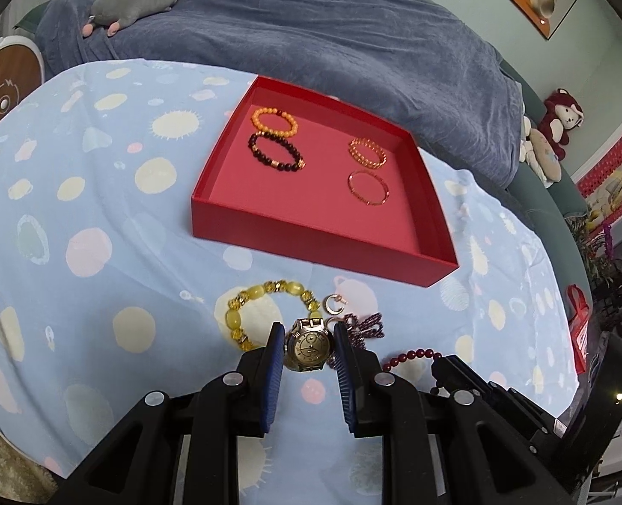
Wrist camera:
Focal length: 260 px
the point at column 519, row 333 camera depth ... 0.30 m.
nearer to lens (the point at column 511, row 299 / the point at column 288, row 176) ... The point at column 288, row 176.
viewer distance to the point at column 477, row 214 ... 0.41 m.
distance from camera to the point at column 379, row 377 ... 0.07 m.
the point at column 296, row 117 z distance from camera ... 0.34 m.
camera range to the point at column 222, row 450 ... 0.04 m.
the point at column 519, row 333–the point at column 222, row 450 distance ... 0.43 m.
